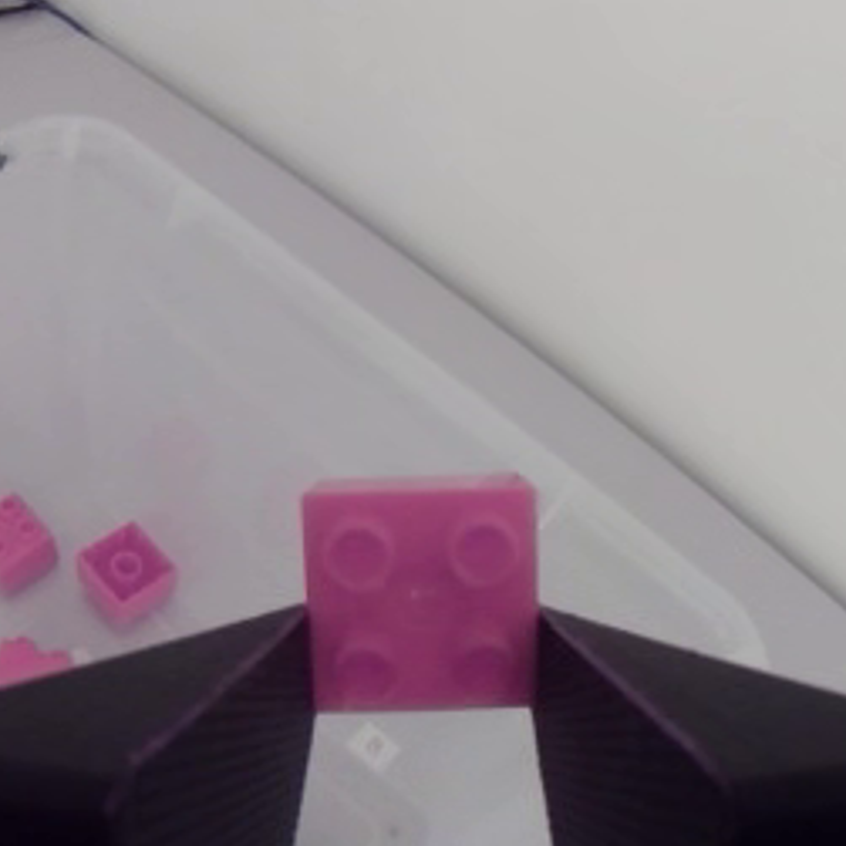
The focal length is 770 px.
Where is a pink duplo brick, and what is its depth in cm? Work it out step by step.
Pixel: (419, 584)
Edge pixels: (308, 598), (537, 590)
Size in pixels = sqrt((537 - 308)^2 + (598 - 590)^2) = 229 px
Real size ≈ 2.9 cm
Depth = focal length * real size / size in pixels = 770 * 2.9 / 229 = 9.8 cm
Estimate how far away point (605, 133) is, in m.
0.41
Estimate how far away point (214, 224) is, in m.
0.22
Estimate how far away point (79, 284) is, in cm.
26.5
